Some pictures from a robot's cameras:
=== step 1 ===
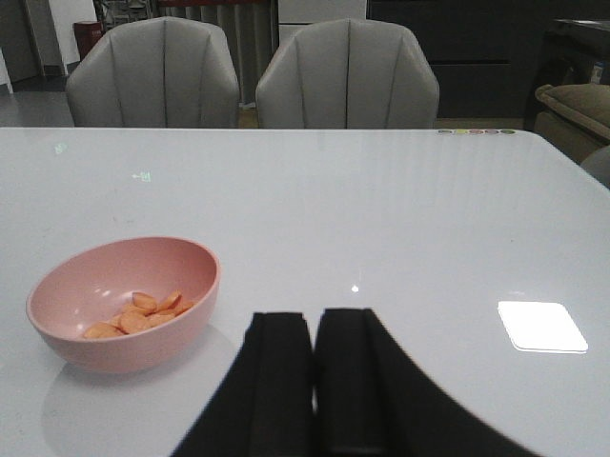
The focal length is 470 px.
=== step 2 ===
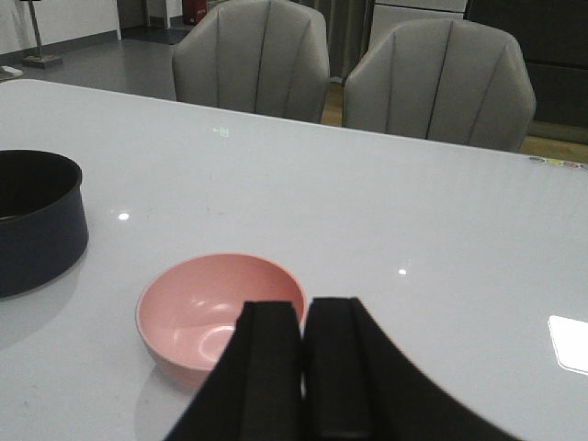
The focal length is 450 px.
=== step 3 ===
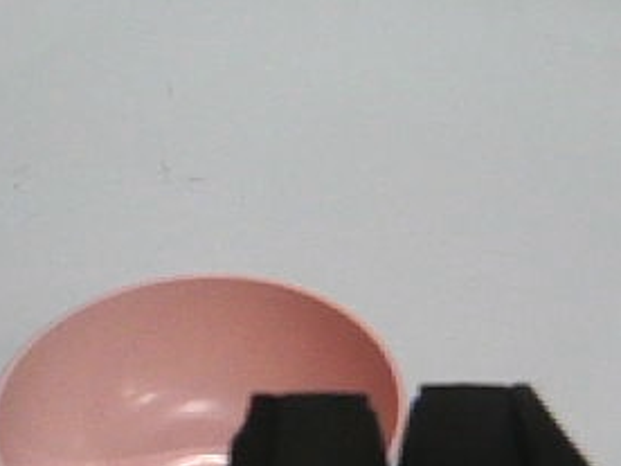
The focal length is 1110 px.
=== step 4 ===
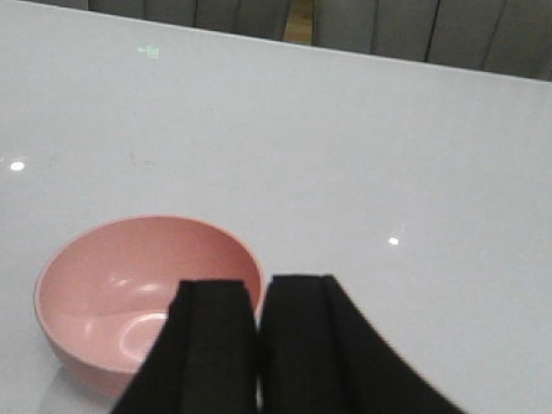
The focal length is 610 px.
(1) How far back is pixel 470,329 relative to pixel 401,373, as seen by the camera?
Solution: About 0.360 m.
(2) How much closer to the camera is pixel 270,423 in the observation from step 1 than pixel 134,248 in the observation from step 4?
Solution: 0.335 m.
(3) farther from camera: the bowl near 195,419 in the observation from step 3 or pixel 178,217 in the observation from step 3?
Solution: Pixel 178,217 in the observation from step 3.
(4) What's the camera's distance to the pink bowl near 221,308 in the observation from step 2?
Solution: About 0.411 m.
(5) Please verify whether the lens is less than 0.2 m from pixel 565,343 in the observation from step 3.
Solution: No.
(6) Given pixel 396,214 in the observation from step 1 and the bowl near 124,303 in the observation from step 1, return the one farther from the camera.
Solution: Pixel 396,214 in the observation from step 1.
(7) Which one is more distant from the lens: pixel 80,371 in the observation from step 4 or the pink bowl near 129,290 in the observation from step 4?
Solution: The pink bowl near 129,290 in the observation from step 4.
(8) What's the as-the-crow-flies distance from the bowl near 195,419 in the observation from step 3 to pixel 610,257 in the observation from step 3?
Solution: About 0.239 m.
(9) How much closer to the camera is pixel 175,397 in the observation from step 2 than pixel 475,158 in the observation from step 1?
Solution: 0.390 m.
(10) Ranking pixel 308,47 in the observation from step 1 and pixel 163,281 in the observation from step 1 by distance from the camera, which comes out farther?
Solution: Pixel 308,47 in the observation from step 1.
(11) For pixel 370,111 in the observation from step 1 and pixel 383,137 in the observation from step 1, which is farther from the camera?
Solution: Pixel 370,111 in the observation from step 1.
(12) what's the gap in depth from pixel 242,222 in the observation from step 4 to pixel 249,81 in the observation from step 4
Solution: About 0.250 m.
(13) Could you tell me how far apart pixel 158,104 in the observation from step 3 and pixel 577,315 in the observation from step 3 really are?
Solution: About 0.290 m.
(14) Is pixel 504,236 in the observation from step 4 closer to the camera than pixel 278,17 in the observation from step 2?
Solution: Yes.
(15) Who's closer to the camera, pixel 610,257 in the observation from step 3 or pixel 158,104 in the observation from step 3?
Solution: Pixel 610,257 in the observation from step 3.
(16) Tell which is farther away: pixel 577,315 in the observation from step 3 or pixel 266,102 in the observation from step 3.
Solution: Pixel 266,102 in the observation from step 3.
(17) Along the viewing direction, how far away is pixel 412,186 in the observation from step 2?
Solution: About 0.694 m.
